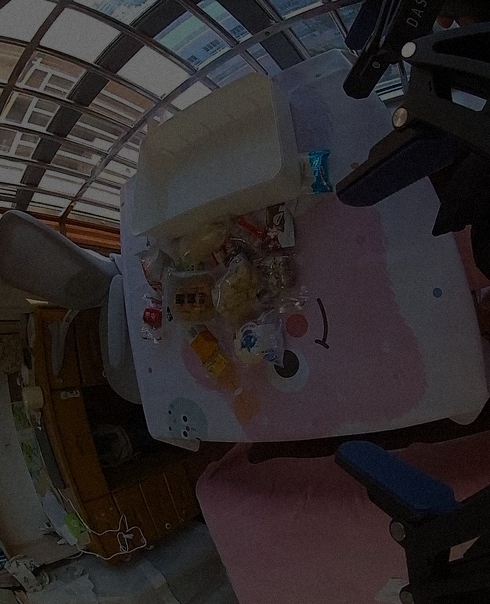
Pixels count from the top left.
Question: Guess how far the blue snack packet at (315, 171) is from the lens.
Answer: 370 mm.

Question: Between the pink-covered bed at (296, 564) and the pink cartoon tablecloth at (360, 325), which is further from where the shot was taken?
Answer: The pink-covered bed.

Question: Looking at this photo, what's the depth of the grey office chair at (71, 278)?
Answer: 792 mm.

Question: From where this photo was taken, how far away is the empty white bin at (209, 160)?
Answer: 517 mm.

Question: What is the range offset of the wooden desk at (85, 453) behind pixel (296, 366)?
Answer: 529 mm.

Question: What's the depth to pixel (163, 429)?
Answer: 556 mm.

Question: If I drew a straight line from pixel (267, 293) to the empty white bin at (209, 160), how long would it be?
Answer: 314 mm.

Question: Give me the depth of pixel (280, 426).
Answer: 404 mm.

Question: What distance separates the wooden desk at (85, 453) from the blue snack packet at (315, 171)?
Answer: 1256 mm.

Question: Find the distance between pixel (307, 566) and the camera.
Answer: 454 mm.

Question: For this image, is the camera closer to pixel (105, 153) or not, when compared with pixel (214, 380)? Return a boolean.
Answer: False

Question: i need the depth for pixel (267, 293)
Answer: 408 mm.

